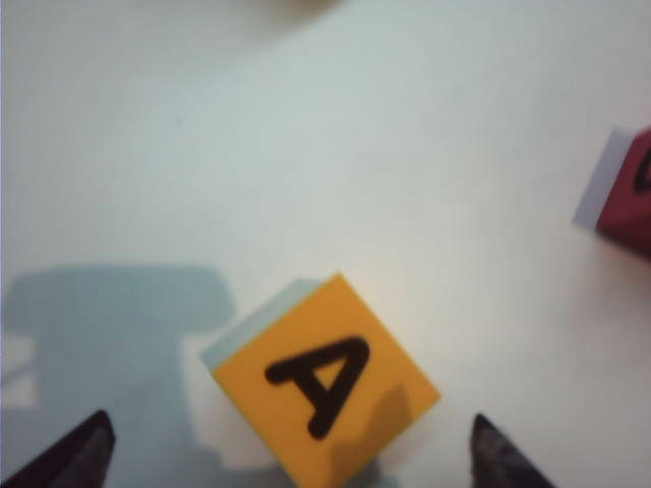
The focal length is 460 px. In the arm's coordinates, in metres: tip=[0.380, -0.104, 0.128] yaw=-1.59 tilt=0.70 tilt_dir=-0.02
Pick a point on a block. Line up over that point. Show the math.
Block: pixel (323, 394)
Going straight down, the gripper lands at: (302, 402)
Gap right in the picture ≈ 0.006 m
Gap up in the picture ≈ 0.002 m
Picture right, in the arm's axes = (cos(yaw), sin(yaw)) = (cos(-1.59), sin(-1.59)) = (-0.019, -1.000)
Picture up, in the arm's axes = (-sin(yaw), cos(yaw)) = (1.000, -0.019)
Move = gap right × picture right + gap up × picture up = 0.006 × (-0.019, -1.000) + 0.002 × (1.000, -0.019) = (0.002, -0.006) m
Goal = tip + move = (0.380, -0.104) + (0.002, -0.006) = (0.382, -0.110) m
Distance to move = √(0.002² + (-0.006)²) = 0.006 m
Lined up before the move (within 0.02 m)? 0.006 < 0.02, so yes
